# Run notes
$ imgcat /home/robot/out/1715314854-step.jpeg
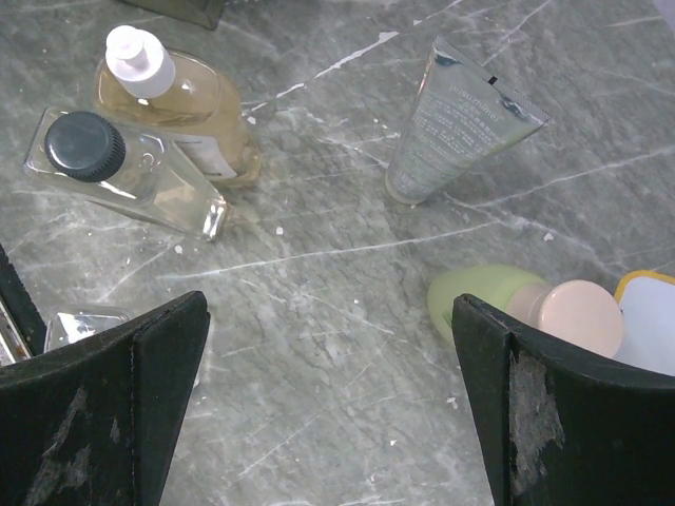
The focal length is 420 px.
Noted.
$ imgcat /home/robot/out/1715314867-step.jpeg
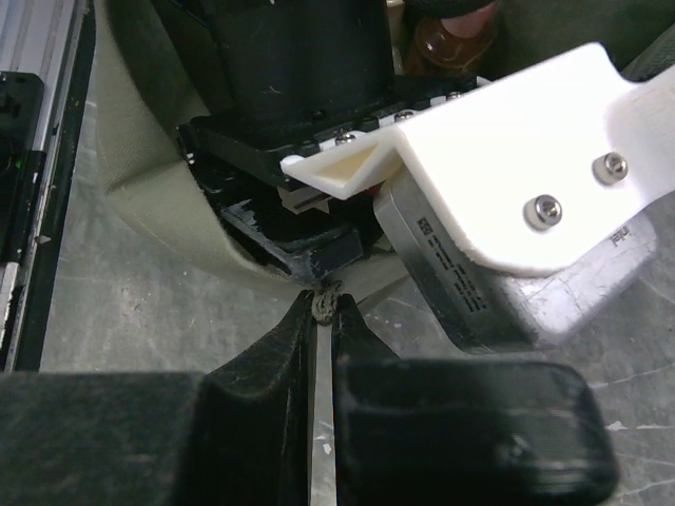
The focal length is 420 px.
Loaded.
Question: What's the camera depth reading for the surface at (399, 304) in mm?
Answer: That's 410 millimeters.

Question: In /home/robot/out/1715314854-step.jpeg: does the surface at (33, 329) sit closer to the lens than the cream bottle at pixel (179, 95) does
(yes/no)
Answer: No

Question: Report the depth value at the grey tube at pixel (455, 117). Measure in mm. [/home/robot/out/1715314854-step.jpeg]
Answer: Somewhere near 255 millimeters.

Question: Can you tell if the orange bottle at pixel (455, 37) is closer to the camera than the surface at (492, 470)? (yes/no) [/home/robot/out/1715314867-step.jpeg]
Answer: No

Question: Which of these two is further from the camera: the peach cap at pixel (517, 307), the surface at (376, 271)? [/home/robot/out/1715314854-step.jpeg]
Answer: The more distant is the surface at (376, 271).

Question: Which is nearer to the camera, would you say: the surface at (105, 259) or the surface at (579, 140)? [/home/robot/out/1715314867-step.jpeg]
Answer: The surface at (579, 140).

